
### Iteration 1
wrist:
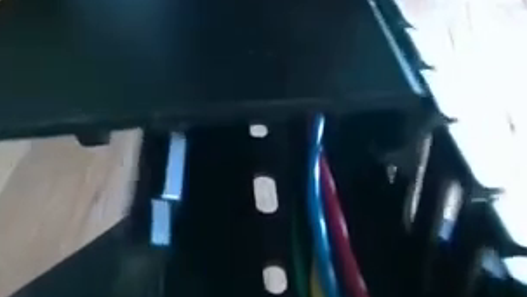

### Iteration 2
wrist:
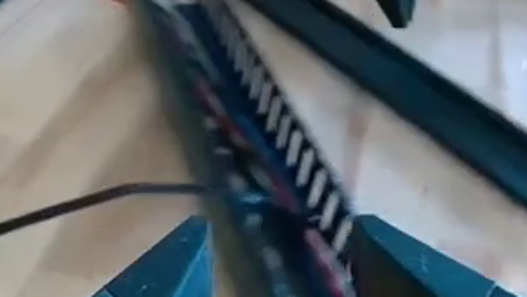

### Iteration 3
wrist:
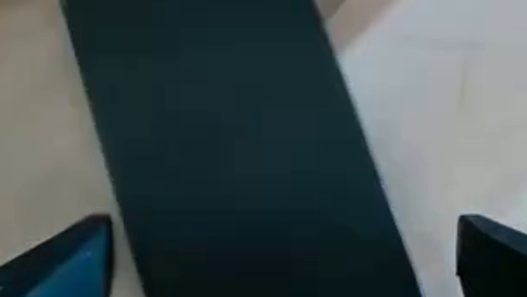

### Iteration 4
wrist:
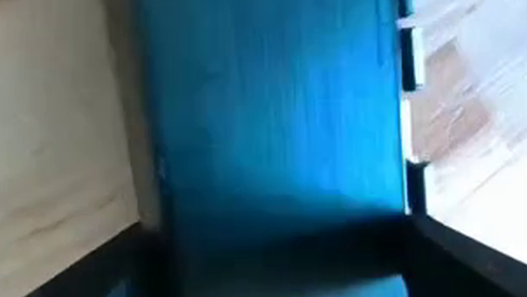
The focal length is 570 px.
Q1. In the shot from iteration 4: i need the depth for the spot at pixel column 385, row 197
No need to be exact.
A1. The camera is 4 inches from the spot at pixel column 385, row 197.

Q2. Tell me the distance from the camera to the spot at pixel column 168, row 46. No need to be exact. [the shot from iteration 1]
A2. About 3 inches.

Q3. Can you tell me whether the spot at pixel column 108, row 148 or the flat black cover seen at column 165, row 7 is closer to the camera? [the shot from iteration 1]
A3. The flat black cover seen at column 165, row 7, by the look of it.

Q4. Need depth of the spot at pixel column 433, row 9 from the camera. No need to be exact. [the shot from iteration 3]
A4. Estimated at 6 inches.

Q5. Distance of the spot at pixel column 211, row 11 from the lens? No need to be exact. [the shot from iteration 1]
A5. Roughly 3 inches.

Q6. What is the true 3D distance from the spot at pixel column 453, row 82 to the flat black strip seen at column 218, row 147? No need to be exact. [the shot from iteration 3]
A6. Somewhere around 2 inches.

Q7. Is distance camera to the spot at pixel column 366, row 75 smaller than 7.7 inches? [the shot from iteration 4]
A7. yes

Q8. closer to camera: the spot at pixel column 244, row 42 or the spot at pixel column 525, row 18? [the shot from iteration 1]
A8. Pretty sure it's the spot at pixel column 244, row 42.

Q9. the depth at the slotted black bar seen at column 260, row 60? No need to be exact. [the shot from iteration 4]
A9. About 3 inches from the camera.

